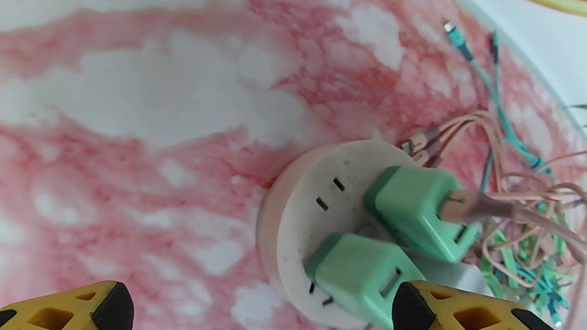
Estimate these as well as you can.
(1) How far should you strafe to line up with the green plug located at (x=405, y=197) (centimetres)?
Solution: Right 6.8 cm.
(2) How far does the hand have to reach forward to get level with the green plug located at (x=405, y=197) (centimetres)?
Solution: 4.4 cm.
